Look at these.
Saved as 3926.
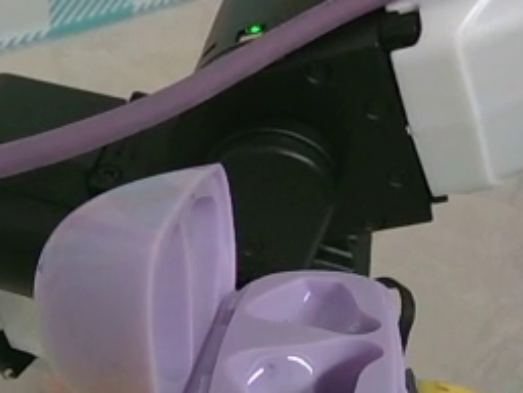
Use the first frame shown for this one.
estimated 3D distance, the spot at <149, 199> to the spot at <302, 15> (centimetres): 12.1
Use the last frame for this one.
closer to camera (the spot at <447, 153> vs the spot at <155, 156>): spot at <447, 153>
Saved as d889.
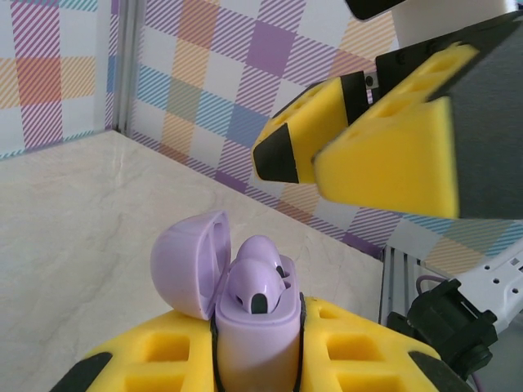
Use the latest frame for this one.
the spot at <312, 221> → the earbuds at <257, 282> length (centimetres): 71.4
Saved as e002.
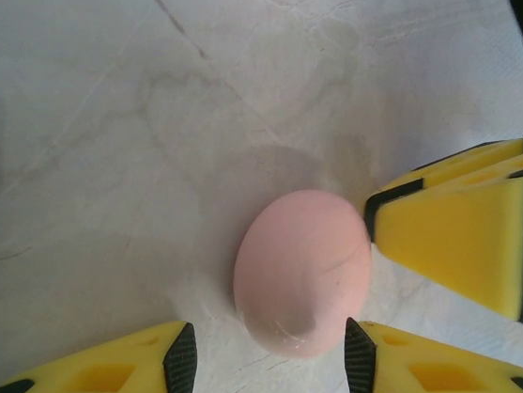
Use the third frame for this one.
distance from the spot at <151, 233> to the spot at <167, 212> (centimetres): 0.6
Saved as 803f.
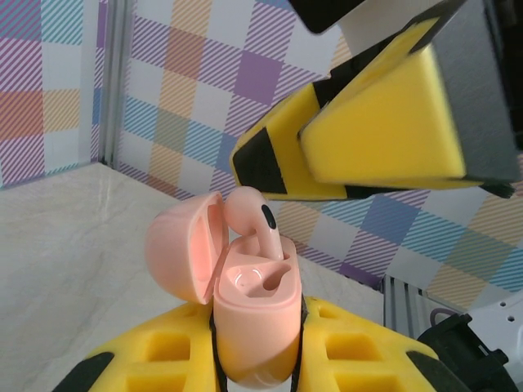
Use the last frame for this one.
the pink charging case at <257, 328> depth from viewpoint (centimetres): 6.9
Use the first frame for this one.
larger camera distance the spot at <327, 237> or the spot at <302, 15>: spot at <327, 237>
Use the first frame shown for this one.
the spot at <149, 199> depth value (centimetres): 8.0
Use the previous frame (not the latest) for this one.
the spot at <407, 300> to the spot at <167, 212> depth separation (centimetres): 9.2
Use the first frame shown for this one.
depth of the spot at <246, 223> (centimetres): 20.6
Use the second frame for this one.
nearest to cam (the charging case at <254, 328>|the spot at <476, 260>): charging case at <254, 328>
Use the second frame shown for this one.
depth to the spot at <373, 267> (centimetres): 63.5
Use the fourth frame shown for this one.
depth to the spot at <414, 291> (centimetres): 66.2
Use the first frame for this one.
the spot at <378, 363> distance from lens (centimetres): 8.1
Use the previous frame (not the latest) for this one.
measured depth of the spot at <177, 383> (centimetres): 7.5
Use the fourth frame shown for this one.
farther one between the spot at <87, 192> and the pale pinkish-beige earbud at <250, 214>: spot at <87, 192>
